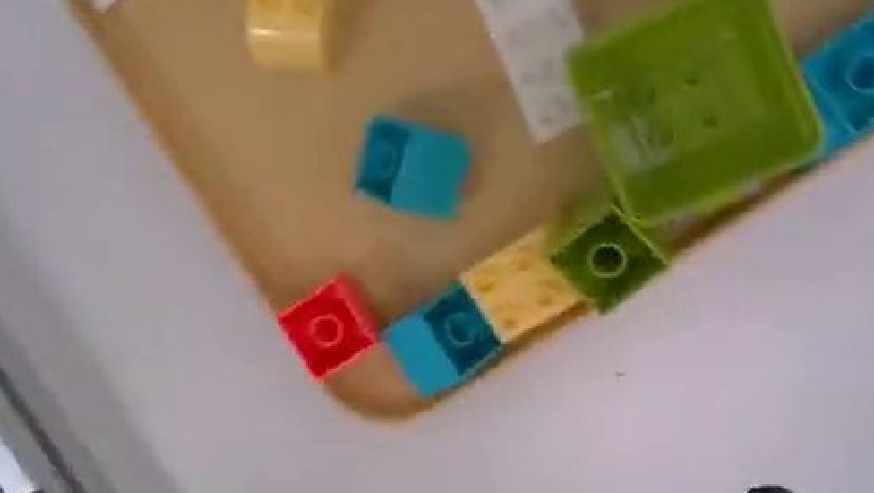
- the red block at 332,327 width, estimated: 0.034 metres
